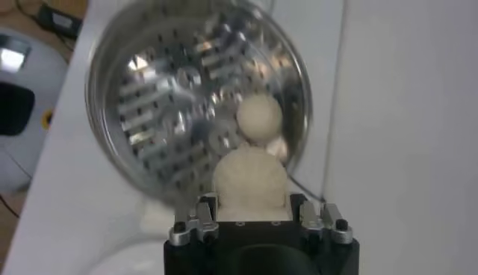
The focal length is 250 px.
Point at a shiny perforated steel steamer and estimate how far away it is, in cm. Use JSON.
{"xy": [190, 54], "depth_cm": 38.2}
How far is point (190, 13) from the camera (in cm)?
37.1
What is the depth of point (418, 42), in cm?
69.3
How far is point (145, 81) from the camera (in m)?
0.357
